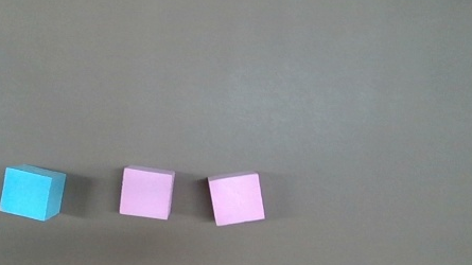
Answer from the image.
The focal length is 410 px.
**Question:** In a mirrored copy of the camera image, which side of the pale pink-lilac block at (146, 187) would the light blue cube at (31, 188) appear on: left or right?
**Answer:** Right.

**Question:** Is it accurate to tell a viewer of this photo that the pale pink-lilac block at (146, 187) sits on the right side of the light blue cube at (31, 188)?
**Answer:** Yes.

